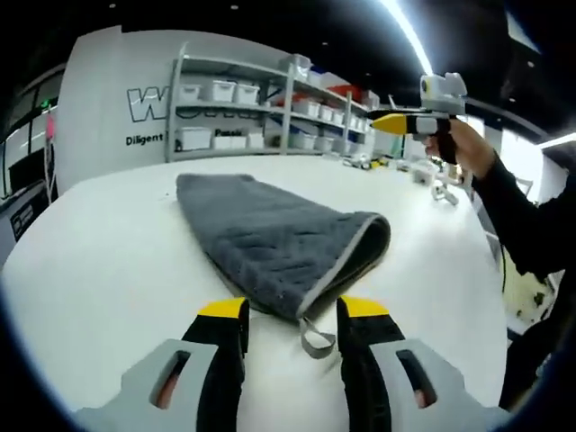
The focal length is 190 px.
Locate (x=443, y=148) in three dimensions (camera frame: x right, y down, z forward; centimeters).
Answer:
(25.9, -11.5, 23.4)

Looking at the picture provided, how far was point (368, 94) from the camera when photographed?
384.6cm

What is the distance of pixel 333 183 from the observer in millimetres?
594

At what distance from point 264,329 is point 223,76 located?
2.86m

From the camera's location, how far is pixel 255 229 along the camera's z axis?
0.619 ft

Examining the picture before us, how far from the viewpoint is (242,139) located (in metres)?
2.33

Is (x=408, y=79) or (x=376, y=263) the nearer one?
(x=376, y=263)

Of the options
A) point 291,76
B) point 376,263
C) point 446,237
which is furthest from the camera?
point 291,76

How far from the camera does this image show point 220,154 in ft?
7.18

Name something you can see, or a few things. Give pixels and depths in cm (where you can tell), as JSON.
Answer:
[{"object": "white table", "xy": [99, 261]}, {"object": "folded grey towel", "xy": [270, 238], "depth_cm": 17.9}]

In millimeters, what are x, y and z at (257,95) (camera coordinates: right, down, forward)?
(-517, -1847, 2487)

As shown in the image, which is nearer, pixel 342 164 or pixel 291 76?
pixel 342 164

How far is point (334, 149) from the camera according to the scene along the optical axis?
11.838 ft

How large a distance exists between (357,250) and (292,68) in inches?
107.80

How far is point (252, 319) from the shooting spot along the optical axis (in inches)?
4.96

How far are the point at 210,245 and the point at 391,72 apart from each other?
4627 millimetres

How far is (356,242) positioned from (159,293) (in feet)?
0.61

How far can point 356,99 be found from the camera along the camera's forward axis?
12.785 ft
